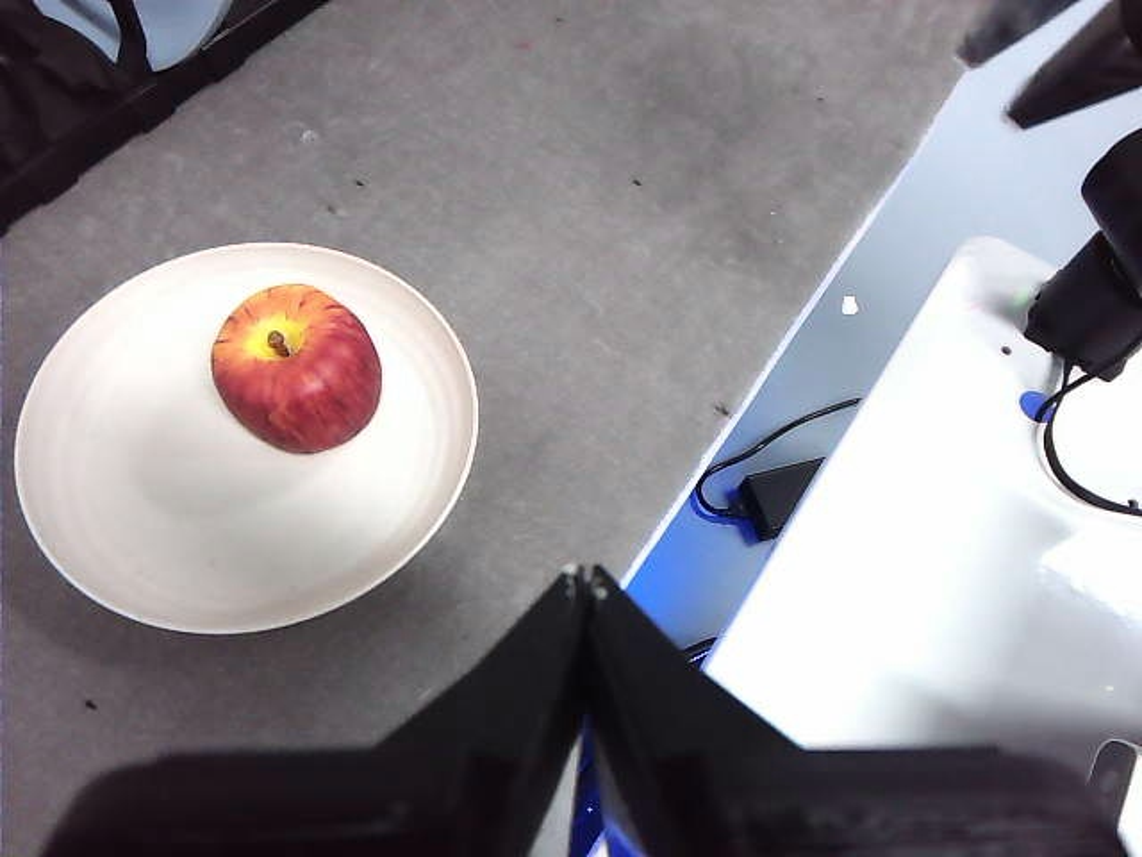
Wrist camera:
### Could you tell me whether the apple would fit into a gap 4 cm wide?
No

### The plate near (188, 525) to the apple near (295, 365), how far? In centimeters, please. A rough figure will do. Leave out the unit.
9

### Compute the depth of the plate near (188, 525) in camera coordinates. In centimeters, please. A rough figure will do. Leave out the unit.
37

